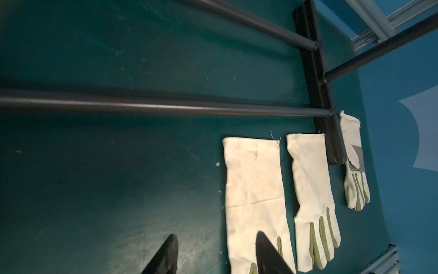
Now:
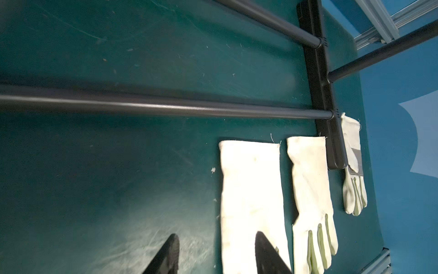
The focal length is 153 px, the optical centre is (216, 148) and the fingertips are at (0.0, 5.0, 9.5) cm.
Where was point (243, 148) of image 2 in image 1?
[245, 144]
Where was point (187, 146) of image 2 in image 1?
[194, 143]
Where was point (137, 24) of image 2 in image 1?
[149, 37]
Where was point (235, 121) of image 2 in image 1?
[237, 120]
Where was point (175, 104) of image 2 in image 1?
[179, 105]
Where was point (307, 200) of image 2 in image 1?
[308, 194]
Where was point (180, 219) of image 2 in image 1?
[188, 208]
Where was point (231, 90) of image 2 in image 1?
[232, 92]
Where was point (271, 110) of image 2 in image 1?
[270, 109]
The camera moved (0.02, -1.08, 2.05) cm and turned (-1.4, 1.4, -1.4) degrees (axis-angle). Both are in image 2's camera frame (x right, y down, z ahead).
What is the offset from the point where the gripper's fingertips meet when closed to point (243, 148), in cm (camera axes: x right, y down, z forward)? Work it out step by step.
Match in image 1: (245, 144)
Lens distortion: small
With the camera's turn undone = (245, 144) rotated by (1.4, -1.4, 1.4) degrees = (241, 141)
Disparity in y = 141 - 148 = -7 px, too small to triangulate
Estimated depth ≈ 23.2 cm
Right of the camera = (x - centre x) · depth / focal length = (243 - 216) · 23.2 / 153 = 4.1 cm
Down from the camera = (y - centre y) · depth / focal length = (148 - 148) · 23.2 / 153 = 0.0 cm
Offset = (right, down, depth) - fingertips = (4.1, 0.0, 23.2) - (0.0, 5.0, 9.5) = (4.1, -5.0, 13.7) cm
Would the fingertips close on that exact spot? no
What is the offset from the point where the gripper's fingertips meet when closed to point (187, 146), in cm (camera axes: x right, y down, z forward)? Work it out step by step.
Match in image 1: (194, 143)
Lens distortion: small
With the camera's turn undone = (194, 143) rotated by (1.4, -1.4, 1.4) degrees = (190, 139)
Disparity in y = 139 - 146 = -7 px, too small to triangulate
Estimated depth ≈ 19.2 cm
Right of the camera = (x - centre x) · depth / focal length = (187 - 216) · 19.2 / 153 = -3.6 cm
Down from the camera = (y - centre y) · depth / focal length = (146 - 148) · 19.2 / 153 = -0.3 cm
Offset = (right, down, depth) - fingertips = (-3.6, -0.3, 19.2) - (0.0, 5.0, 9.5) = (-3.6, -5.3, 9.7) cm
Would the fingertips close on that exact spot? no
